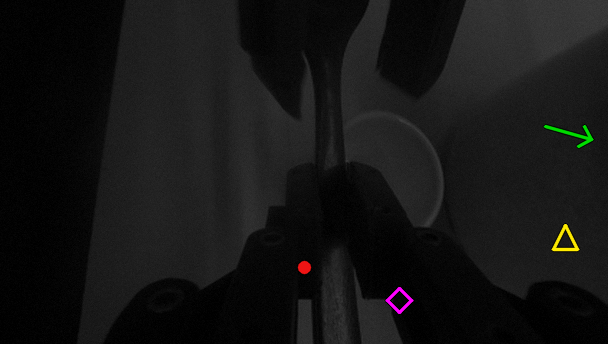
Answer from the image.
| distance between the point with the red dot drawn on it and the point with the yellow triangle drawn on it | 13.8 centimetres |
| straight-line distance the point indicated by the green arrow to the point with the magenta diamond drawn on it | 12.2 centimetres |
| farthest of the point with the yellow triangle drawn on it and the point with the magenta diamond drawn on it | the point with the yellow triangle drawn on it |
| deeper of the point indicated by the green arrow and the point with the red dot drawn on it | the point indicated by the green arrow |
